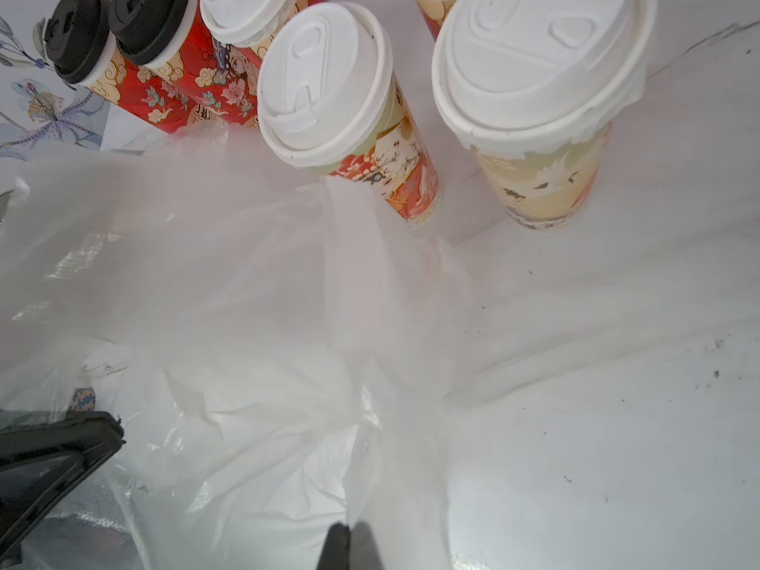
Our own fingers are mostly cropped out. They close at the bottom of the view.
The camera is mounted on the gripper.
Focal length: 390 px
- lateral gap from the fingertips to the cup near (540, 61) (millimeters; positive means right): 77
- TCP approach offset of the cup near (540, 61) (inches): 5
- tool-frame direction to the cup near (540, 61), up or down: up
